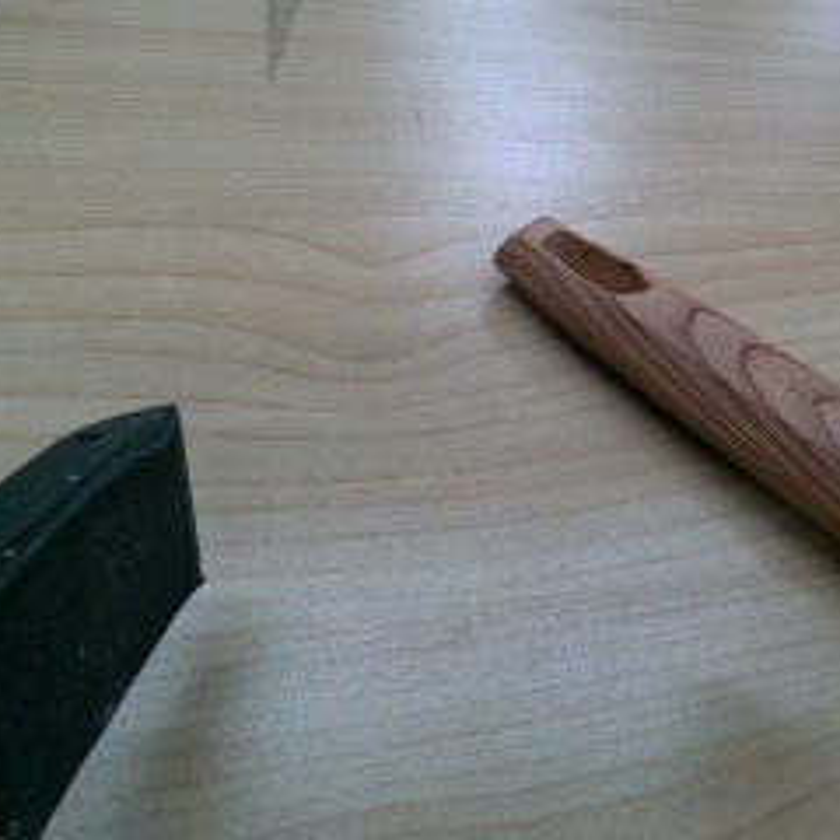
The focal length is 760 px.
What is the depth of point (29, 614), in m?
0.061
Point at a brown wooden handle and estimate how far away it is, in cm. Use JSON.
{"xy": [831, 456], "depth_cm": 12.0}
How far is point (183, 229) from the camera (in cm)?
15.4
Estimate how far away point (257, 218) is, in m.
0.158
